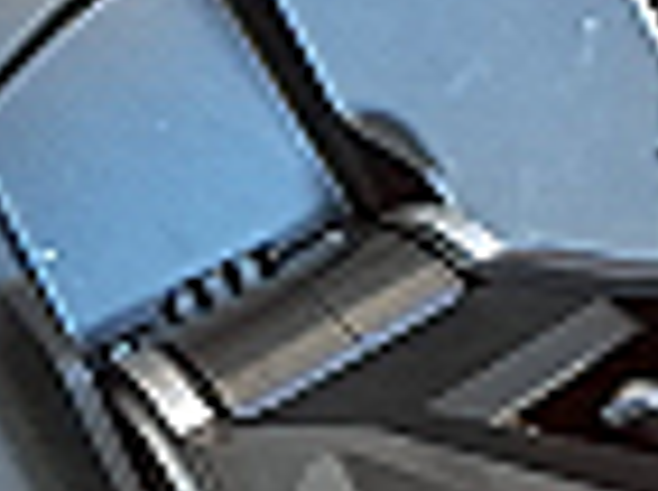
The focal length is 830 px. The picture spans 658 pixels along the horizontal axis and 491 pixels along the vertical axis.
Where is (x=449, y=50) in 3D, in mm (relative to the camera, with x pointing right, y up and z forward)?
(66, 111, 508)

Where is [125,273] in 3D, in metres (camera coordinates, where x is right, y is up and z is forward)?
(-0.107, -0.014, 0.426)

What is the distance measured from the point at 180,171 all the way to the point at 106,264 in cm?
6.7

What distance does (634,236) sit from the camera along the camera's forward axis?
54.1cm

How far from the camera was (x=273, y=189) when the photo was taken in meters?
0.469

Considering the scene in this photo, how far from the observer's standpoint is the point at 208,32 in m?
0.472

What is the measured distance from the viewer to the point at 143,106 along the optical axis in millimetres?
449

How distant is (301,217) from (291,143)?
0.043m

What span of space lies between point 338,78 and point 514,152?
112mm

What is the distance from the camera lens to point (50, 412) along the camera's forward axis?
372 millimetres

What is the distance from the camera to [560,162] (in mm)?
522

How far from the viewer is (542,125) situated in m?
0.522

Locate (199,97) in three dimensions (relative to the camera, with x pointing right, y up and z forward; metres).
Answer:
(-0.073, 0.082, 0.463)

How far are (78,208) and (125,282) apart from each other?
4.6 centimetres

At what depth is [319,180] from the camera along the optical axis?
0.480 metres

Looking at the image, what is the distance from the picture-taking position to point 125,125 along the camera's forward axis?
442 millimetres
